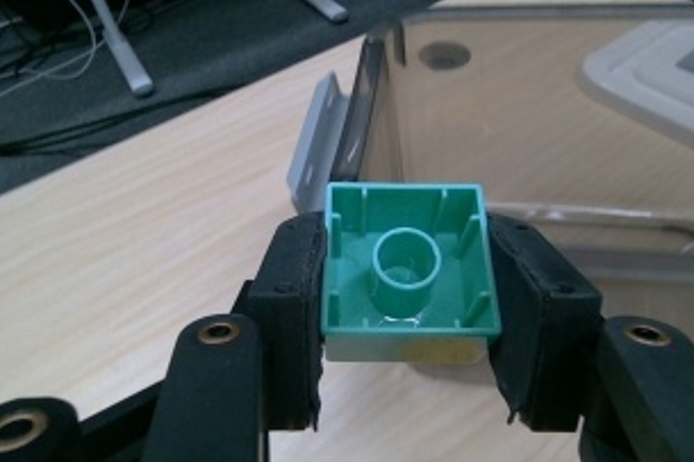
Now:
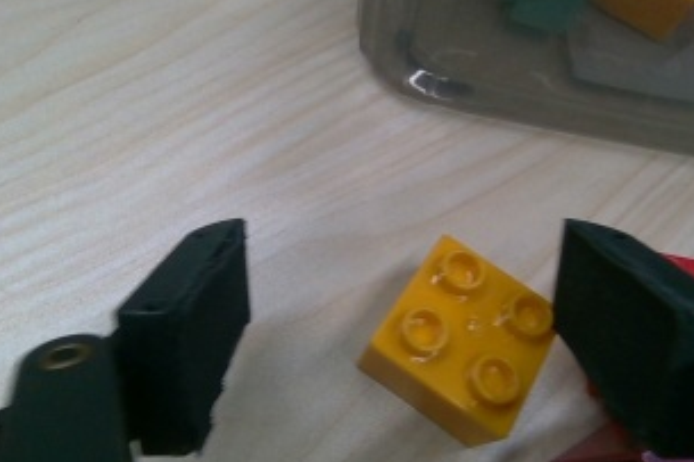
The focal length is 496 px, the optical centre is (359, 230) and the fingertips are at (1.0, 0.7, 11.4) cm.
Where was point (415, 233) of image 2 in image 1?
out of view
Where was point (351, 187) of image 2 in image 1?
[394, 439]
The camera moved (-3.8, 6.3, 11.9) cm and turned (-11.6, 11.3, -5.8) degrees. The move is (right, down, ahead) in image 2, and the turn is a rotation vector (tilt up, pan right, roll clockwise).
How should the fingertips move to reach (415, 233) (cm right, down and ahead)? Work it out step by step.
In image 1: out of view, so can't triangulate
Estimated depth: about 13.3 cm
Right of the camera = (x - centre x) * depth / focal length = (415 - 359) * 13.3 / 496 = 1.5 cm
Down from the camera = (y - centre y) * depth / focal length = (233 - 230) * 13.3 / 496 = 0.1 cm
Offset = (right, down, depth) - fingertips = (1.5, 0.1, 13.3) - (1.0, 0.7, 11.4) = (0.5, -0.6, 1.9) cm
Would the fingertips close on that exact spot? no
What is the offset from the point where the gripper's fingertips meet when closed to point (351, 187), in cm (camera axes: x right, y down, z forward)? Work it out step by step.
In image 1: (394, 439)
Lens distortion: small
Without the rotation = (394, 439) rotated by (11.6, -11.3, 5.8) degrees = (281, 327)
Shift in y = 327 - 187 = 140 px
Pixels from centre = 327 - 230 = 97 px
Depth = (focal length * move down - pixels from centre * move ahead) / shift = (496 * 6.3 - 97 * 11.9) / 140 = (3124.8 - 1154.3) / 140 = 1970.5 / 140 = 14.1 cm
Right of the camera = (x - centre x) * depth / focal length = (351 - 359) * 14.1 / 496 = -0.2 cm
Down from the camera = (y - centre y) * depth / focal length = (187 - 230) * 14.1 / 496 = -1.2 cm
Offset = (right, down, depth) - fingertips = (-0.2, -1.2, 14.1) - (1.0, 0.7, 11.4) = (-1.2, -1.9, 2.7) cm
Would the fingertips close on that exact spot? no
